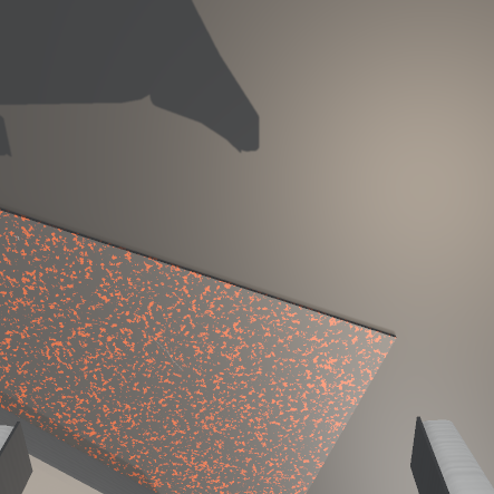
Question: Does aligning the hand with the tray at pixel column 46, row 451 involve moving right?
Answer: No

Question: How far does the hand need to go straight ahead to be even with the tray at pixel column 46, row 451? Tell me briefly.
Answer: About 4.4 inches, forward only.

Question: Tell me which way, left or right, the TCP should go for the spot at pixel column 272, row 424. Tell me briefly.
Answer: My answer: right.

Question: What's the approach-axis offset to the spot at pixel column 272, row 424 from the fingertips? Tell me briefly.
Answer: Close to 4.8 inches.

